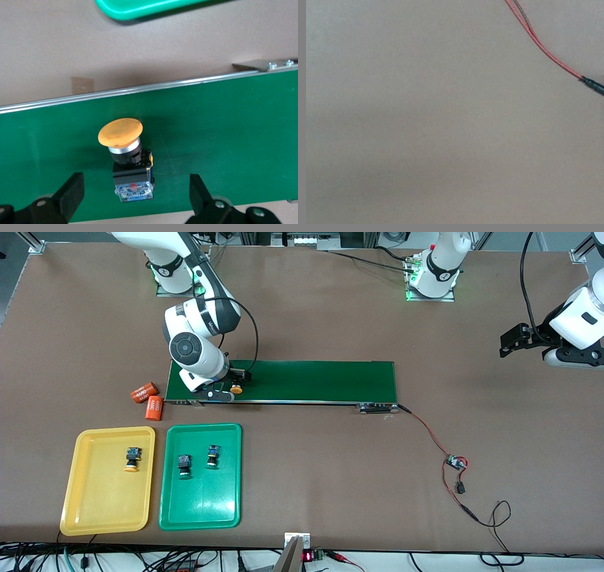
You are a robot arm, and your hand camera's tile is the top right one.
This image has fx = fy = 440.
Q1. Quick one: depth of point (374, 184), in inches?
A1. 24.6in, roughly.

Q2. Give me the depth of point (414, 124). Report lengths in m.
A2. 0.601m or so.

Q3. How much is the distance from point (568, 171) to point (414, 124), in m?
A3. Close to 0.221m.

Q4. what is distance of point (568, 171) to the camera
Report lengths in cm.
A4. 58.8cm or so.

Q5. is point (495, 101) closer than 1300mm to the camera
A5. Yes.

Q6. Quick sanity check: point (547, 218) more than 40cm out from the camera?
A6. Yes.

